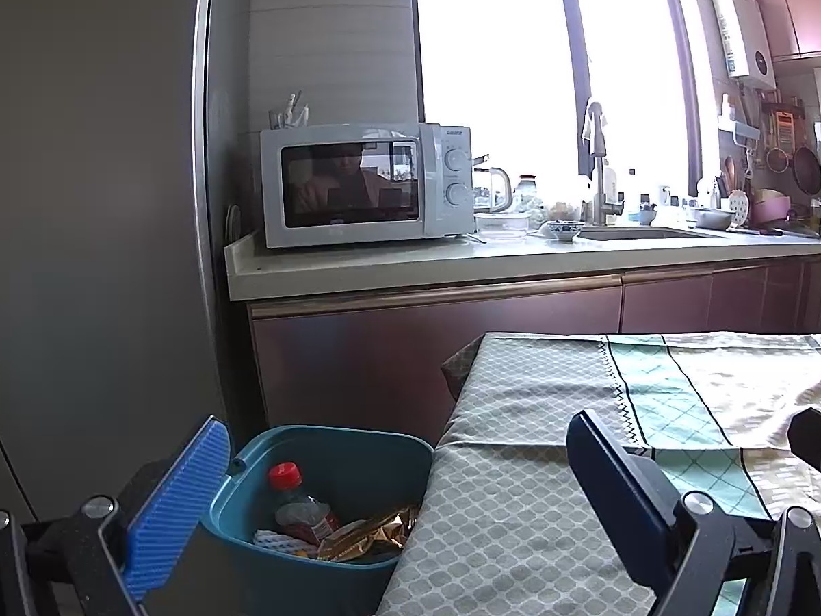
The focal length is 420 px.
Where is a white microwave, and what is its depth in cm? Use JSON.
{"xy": [336, 184], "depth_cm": 82.6}
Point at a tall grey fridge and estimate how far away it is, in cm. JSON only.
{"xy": [59, 157], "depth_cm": 43.8}
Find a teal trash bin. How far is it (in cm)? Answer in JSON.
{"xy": [363, 471], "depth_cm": 42.8}
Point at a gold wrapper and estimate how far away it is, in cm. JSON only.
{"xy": [386, 530], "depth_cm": 34.4}
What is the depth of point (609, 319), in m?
0.788
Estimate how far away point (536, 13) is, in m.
1.286
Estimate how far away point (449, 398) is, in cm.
75.0
